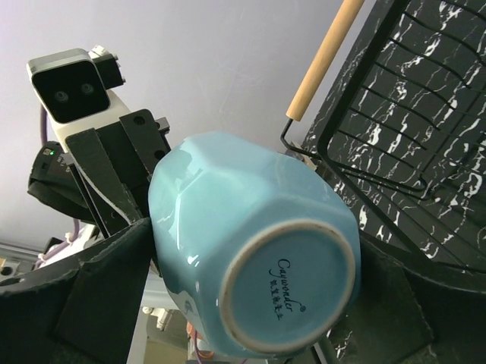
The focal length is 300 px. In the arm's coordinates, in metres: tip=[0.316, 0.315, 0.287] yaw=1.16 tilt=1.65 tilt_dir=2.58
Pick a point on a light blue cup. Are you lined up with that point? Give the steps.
Light blue cup: at (257, 240)
Spot straight below the gripper: (242, 223)
Gap right in the picture ≈ 0.039 m
Gap up in the picture ≈ -0.044 m
Picture right, in the arm's axes = (cos(yaw), sin(yaw)) = (cos(1.16), sin(1.16)) = (0.399, 0.917)
Picture up, in the arm's axes = (-sin(yaw), cos(yaw)) = (-0.917, 0.399)
Move = gap right * picture right + gap up * picture up = 0.039 * (0.399, 0.917) + (-0.044) * (-0.917, 0.399) = (0.056, 0.018) m
Goal = tip + move = (0.316, 0.315) + (0.056, 0.018) = (0.372, 0.333) m
Length of the move = sqrt(0.056^2 + 0.018^2) = 0.059 m
Lined up (within 0.02 m)? 0.059 >= 0.02, so no
